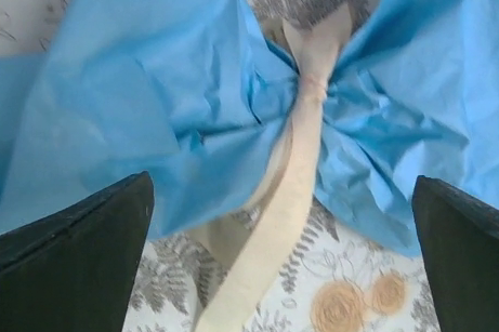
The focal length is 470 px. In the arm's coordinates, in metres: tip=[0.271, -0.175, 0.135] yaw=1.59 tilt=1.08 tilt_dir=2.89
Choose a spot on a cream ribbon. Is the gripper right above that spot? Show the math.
Cream ribbon: at (253, 252)
Where the gripper would land: (217, 191)
Gap right in the picture: about 0.029 m
Gap up in the picture: about -0.030 m
Picture right, in the arm's axes = (cos(yaw), sin(yaw)) = (cos(1.59), sin(1.59)) = (-0.019, 1.000)
Picture up, in the arm's axes = (-sin(yaw), cos(yaw)) = (-1.000, -0.019)
Move = gap right * picture right + gap up * picture up = 0.029 * (-0.019, 1.000) + (-0.030) * (-1.000, -0.019) = (0.029, 0.030) m
New position = tip + move = (0.271, -0.175) + (0.029, 0.030) = (0.300, -0.145) m
Distance to move = sqrt(0.029^2 + 0.030^2) = 0.042 m
Lined up (within 0.02 m)? 0.042 >= 0.02, so no
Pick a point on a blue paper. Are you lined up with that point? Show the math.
Blue paper: at (467, 104)
Where the gripper would land: (217, 191)
Gap right in the picture: about 0.127 m
Gap up in the picture: about 0.048 m
Picture right, in the arm's axes = (cos(yaw), sin(yaw)) = (cos(1.59), sin(1.59)) = (-0.019, 1.000)
Picture up, in the arm's axes = (-sin(yaw), cos(yaw)) = (-1.000, -0.019)
Move = gap right * picture right + gap up * picture up = 0.127 * (-0.019, 1.000) + 0.048 * (-1.000, -0.019) = (-0.050, 0.126) m
New position = tip + move = (0.271, -0.175) + (-0.050, 0.126) = (0.221, -0.049) m
Distance to move = sqrt((-0.050)^2 + 0.126^2) = 0.136 m
Lined up (within 0.02 m)? 0.136 >= 0.02, so no
